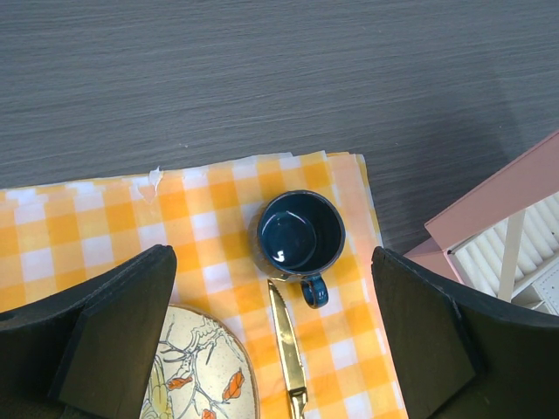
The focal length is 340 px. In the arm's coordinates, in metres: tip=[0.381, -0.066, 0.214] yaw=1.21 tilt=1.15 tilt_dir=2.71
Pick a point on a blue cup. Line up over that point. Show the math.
Blue cup: pixel (298, 231)
Going straight down, the gripper lands at: (240, 281)
Offset right in the picture ≈ 0.057 m
Offset up in the picture ≈ 0.049 m
Picture right, in the arm's axes = (cos(yaw), sin(yaw)) = (cos(1.21), sin(1.21)) = (0.353, 0.936)
Picture up, in the arm's axes = (-sin(yaw), cos(yaw)) = (-0.936, 0.353)
Move = offset right × picture right + offset up × picture up = 0.057 × (0.353, 0.936) + 0.049 × (-0.936, 0.353) = (-0.026, 0.071) m
Target = tip + move = (0.381, -0.066) + (-0.026, 0.071) = (0.355, 0.005) m
Distance to move = √((-0.026)² + 0.071²) = 0.076 m
Lined up already (within 0.02 m)? 0.076 ≥ 0.02, so no
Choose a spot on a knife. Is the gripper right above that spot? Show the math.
Knife: pixel (293, 373)
Going straight down, the gripper lands at: (240, 281)
Offset right in the picture ≈ 0.053 m
Offset up in the picture ≈ -0.085 m
Picture right, in the arm's axes = (cos(yaw), sin(yaw)) = (cos(1.21), sin(1.21)) = (0.353, 0.936)
Picture up, in the arm's axes = (-sin(yaw), cos(yaw)) = (-0.936, 0.353)
Move = offset right × picture right + offset up × picture up = 0.053 × (0.353, 0.936) + (-0.085) × (-0.936, 0.353) = (0.098, 0.020) m
Target = tip + move = (0.381, -0.066) + (0.098, 0.020) = (0.479, -0.046) m
Distance to move = √(0.098² + 0.020²) = 0.100 m
Lined up (within 0.02 m)? 0.100 ≥ 0.02, so no
